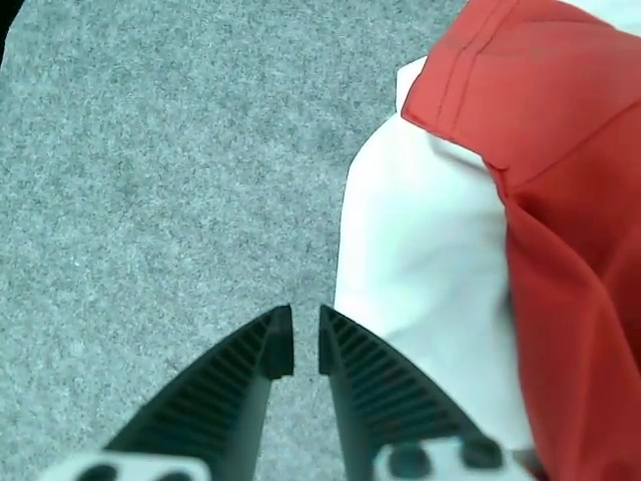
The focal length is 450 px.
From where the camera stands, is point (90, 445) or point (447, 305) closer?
point (447, 305)

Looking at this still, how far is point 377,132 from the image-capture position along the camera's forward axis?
183 mm

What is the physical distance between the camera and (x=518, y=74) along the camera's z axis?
5.92 inches

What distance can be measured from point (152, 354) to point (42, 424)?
3.17 inches

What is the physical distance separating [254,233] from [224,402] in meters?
0.140

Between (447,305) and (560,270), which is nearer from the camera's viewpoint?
(560,270)

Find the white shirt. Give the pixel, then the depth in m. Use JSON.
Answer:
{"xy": [421, 281], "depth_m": 0.164}

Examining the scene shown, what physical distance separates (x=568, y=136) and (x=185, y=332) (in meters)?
0.192

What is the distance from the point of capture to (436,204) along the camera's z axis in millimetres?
167

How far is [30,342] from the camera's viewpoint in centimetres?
25.3

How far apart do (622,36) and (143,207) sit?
8.71 inches

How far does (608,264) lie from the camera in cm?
13.6

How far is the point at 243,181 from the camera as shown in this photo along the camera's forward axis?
8.97 inches

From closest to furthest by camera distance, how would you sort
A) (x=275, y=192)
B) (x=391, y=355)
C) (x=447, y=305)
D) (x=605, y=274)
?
(x=391, y=355)
(x=605, y=274)
(x=447, y=305)
(x=275, y=192)

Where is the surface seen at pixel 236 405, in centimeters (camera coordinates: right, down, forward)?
(-1.7, 3.4, 9.3)

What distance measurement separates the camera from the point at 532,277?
14.1cm

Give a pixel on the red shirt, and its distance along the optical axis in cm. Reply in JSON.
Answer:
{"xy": [561, 151], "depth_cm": 14.2}

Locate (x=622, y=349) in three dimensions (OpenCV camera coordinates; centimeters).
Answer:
(8.7, 3.1, 12.9)

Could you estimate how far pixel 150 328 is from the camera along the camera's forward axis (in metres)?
0.239
